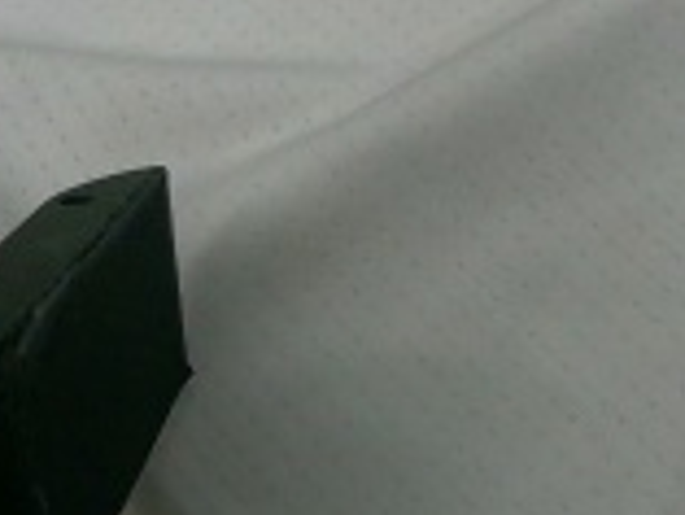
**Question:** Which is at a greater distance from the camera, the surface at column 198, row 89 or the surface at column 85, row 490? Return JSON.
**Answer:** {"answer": "surface at column 198, row 89"}

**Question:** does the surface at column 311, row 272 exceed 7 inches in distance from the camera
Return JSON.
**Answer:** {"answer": false}

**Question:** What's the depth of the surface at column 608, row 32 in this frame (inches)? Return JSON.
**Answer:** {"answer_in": 4.6}

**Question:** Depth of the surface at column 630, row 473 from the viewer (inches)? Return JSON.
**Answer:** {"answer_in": 3.9}

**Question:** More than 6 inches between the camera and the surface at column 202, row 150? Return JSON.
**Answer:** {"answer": false}

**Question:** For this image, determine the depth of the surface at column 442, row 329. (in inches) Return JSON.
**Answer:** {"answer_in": 4.2}

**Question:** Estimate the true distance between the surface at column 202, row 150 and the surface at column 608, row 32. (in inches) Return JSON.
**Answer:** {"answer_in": 2.1}

